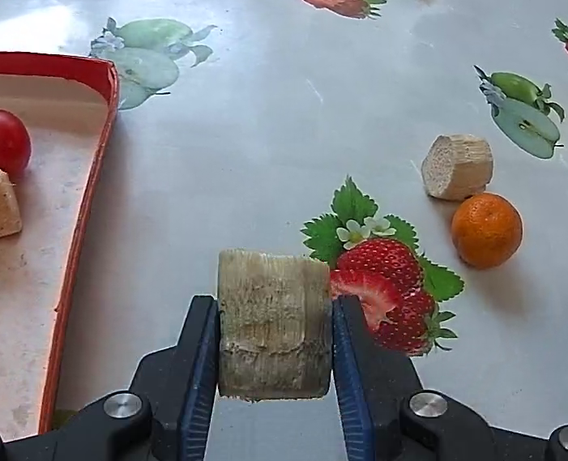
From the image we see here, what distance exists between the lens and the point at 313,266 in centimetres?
12.2

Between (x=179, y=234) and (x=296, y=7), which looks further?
(x=296, y=7)

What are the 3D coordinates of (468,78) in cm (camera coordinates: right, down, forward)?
(13.6, -10.9, 33.7)

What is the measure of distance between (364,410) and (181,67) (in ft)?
0.836

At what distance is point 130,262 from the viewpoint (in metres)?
0.212

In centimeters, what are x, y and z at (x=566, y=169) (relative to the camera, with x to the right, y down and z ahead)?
(19.4, -3.7, 30.1)

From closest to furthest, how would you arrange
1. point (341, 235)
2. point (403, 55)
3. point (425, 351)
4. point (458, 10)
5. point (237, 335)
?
point (237, 335) → point (425, 351) → point (341, 235) → point (403, 55) → point (458, 10)

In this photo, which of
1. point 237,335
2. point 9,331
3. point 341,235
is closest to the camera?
point 237,335

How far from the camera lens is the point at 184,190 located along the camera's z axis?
23.9 centimetres

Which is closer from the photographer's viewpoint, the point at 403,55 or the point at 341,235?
the point at 341,235

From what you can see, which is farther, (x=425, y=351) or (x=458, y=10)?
(x=458, y=10)

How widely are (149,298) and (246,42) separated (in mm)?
191

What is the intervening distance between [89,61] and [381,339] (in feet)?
0.650

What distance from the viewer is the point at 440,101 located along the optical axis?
0.313 meters

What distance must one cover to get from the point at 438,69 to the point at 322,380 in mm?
283

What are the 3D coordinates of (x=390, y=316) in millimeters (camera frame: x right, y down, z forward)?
(48, 39, 220)

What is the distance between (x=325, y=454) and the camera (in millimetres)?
181

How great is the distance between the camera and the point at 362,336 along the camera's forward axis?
108mm

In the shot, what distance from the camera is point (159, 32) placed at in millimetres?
306

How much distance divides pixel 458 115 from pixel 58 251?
0.252 m

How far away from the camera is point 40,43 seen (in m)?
0.284

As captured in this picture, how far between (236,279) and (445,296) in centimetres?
14.4

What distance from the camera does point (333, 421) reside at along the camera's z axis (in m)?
0.189
